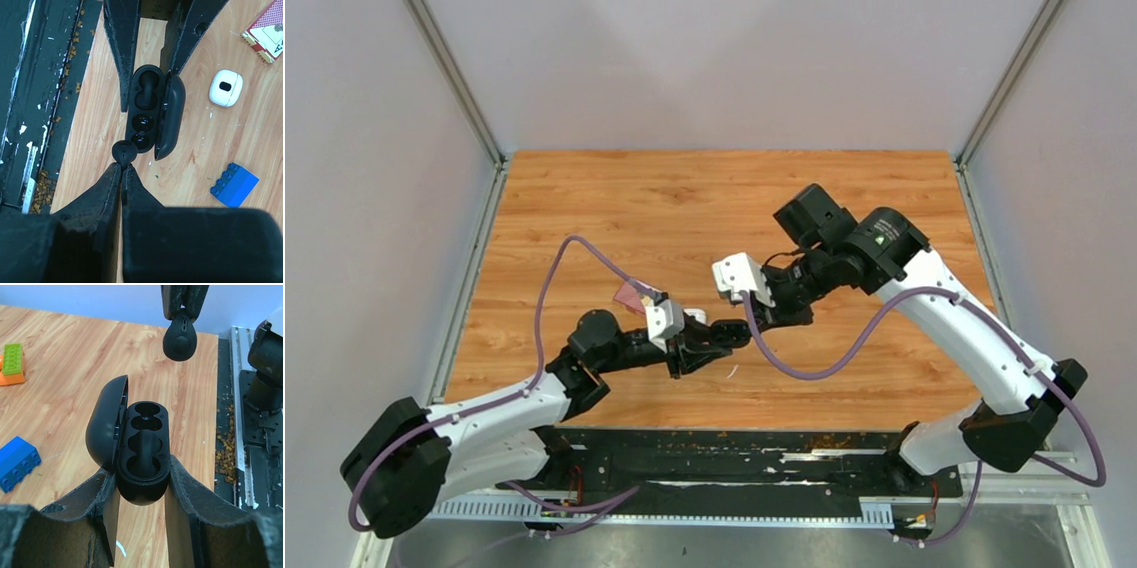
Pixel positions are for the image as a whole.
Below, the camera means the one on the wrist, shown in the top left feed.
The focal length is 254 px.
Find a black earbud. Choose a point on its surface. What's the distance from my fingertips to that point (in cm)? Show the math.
Where the fingertips would meet: at (122, 170), depth ≈ 14.9 cm
Black earbud: at (123, 151), depth ≈ 14.8 cm
Ahead = object depth - fingertip depth = 14.8 - 14.9 = -0.1 cm
Right of the fingertips ≈ 0.1 cm
Down from the fingertips ≈ -1.1 cm
Total distance = √(ahead² + right² + down²) = √((-0.1)² + 0.1² + (-1.1)²) = 1.1 cm
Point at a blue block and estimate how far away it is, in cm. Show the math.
Pixel: (234, 184)
Edge pixels: (221, 202), (246, 169)
Apparent size = √((246 - 221)² + (202 - 169)²) = 41 px
Actual size ≈ 6.3 cm
Depth = focal length × actual size / apparent size = 254 × 6.3 / 41 = 39.0 cm
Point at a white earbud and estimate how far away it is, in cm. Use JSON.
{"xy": [226, 88], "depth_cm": 38.5}
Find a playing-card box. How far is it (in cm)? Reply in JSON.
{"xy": [279, 26], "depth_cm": 37.7}
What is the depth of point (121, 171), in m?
0.136
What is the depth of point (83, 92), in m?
0.395
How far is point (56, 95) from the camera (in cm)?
39.9
